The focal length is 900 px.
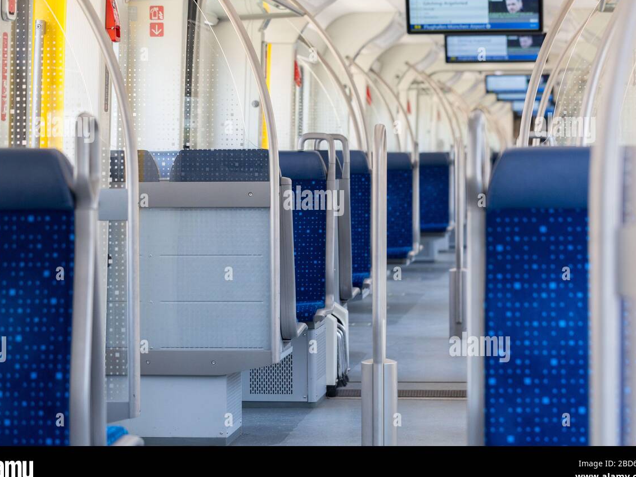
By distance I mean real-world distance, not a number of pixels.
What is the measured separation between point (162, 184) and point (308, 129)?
3972 mm

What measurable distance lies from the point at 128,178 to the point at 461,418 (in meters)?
2.21

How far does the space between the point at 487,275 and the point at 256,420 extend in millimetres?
2546

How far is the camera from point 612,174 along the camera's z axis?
1266 mm

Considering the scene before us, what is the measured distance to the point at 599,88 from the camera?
456 cm

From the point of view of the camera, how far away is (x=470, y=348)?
209 cm

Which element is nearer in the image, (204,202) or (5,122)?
(5,122)

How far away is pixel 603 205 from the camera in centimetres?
124

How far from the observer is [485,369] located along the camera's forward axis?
2094mm

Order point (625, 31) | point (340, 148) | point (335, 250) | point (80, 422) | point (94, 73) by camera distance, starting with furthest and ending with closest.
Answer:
point (340, 148) > point (335, 250) > point (94, 73) > point (80, 422) > point (625, 31)

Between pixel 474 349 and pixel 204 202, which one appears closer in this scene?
pixel 474 349

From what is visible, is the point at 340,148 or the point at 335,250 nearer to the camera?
the point at 335,250

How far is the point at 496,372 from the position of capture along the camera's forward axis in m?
2.10

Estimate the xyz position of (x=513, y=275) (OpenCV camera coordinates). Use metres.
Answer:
(0.45, 0.09, 2.07)

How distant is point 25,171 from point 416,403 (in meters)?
3.19

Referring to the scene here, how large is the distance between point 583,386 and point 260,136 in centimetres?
250

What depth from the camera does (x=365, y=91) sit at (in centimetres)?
1221

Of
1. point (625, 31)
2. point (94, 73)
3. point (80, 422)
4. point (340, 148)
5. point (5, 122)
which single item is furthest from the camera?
point (340, 148)

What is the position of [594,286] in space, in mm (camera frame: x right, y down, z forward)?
(388, 67, 1261)

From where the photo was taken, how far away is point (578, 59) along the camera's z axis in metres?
5.05

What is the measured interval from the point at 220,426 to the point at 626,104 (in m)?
2.13

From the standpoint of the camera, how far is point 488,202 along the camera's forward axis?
81.7 inches
